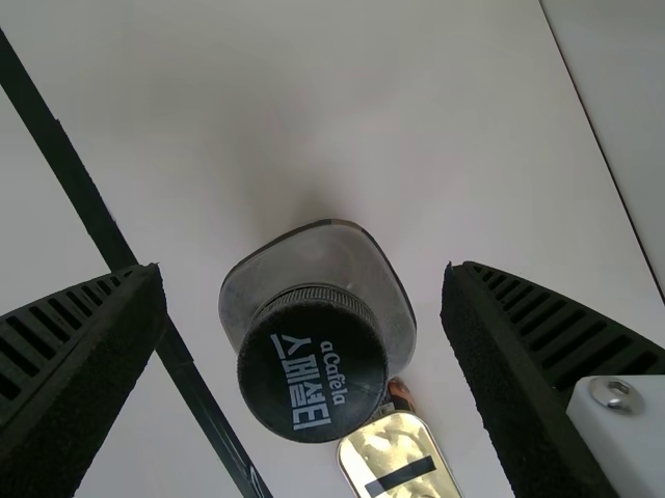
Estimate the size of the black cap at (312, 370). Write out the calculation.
True size ≈ 4.1 cm
Edge pixels: (292, 289), (330, 440)
Size in the image = sqrt((330 - 292)^2 + (440 - 289)^2) = 156 px
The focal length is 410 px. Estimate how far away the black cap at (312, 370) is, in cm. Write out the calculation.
Depth = focal length * true size / size in the image = 410 * 4.1 / 156 = 10.8 cm
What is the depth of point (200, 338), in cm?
27.4
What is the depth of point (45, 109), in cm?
25.5
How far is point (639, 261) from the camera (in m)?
0.27
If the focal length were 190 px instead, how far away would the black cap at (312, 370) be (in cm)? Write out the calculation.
Depth = focal length * true size / size in the image = 190 * 4.1 / 156 = 5.0 cm
